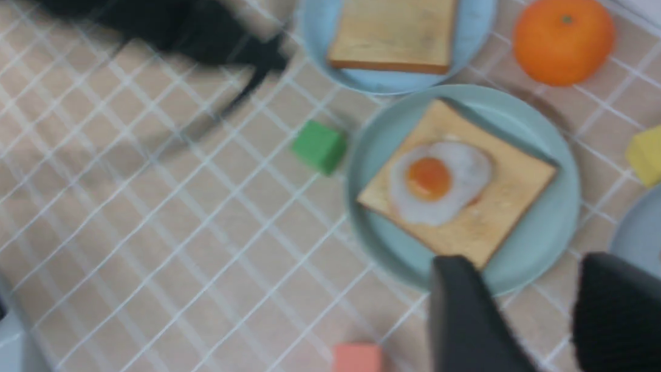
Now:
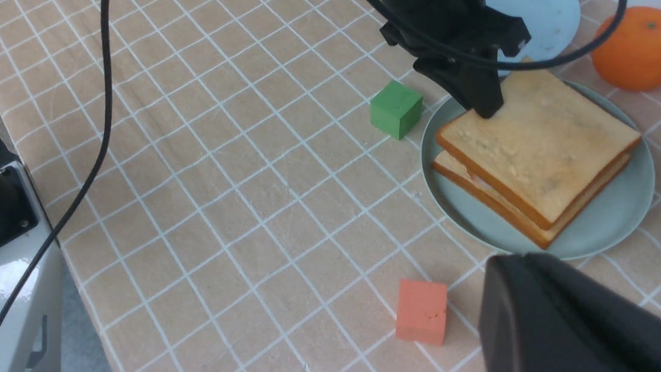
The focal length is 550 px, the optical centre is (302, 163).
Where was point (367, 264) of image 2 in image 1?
[308, 319]
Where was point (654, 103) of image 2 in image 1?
[585, 95]
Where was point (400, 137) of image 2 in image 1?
[328, 173]
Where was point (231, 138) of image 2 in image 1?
[166, 196]
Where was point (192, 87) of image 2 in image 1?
[121, 144]
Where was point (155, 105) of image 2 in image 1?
[90, 169]
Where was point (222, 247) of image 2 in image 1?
[173, 316]
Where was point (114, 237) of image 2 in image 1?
[75, 318]
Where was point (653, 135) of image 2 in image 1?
[584, 136]
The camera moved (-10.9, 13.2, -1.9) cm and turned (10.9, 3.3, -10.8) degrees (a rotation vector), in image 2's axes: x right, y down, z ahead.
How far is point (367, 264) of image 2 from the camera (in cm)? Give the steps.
In image 1: (308, 319)
Lens distortion: small
With the camera's turn undone = (308, 319) rotated by (-10.9, -3.3, 10.8) degrees = (234, 435)
Parallax in y = 435 - 264 = 171 px
Pixels from centre = 435 - 163 = 272 px
Depth = (focal length · move down - pixels from centre · move ahead) / parallax = (550 · 13.2 - 272 · (-1.9)) / 171 = (7260 - (-516.8)) / 171 = 7776.8 / 171 = 45.5 cm
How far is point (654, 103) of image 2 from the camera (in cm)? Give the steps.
In image 1: (585, 95)
Lens distortion: small
With the camera's turn undone = (585, 95) rotated by (-10.9, -3.3, 10.8) degrees = (545, 250)
Parallax in y = 250 - 103 = 147 px
Pixels from centre = 250 - 163 = 87 px
Depth = (focal length · move down - pixels from centre · move ahead) / parallax = (550 · 13.2 - 87 · (-1.9)) / 147 = (7260 - (-165.3)) / 147 = 7425.3 / 147 = 50.5 cm
